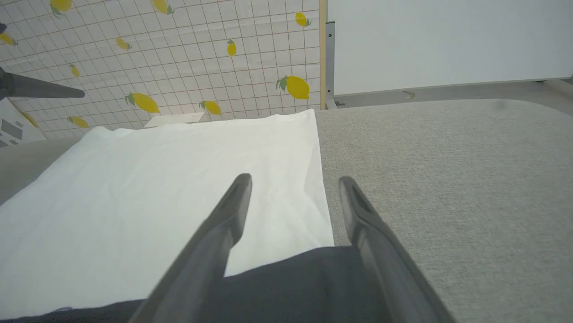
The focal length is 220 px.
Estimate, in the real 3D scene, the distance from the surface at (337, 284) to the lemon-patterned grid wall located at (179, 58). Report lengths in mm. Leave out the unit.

841

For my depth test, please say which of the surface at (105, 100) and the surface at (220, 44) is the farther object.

surface at (105, 100)

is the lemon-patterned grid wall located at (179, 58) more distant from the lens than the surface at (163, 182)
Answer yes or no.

yes

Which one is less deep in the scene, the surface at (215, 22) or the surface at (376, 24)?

surface at (215, 22)

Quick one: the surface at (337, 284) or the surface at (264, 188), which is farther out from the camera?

surface at (264, 188)

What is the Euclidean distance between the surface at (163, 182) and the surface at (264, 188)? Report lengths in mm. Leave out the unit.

111

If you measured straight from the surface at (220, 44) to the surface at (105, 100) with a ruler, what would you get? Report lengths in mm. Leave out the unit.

534

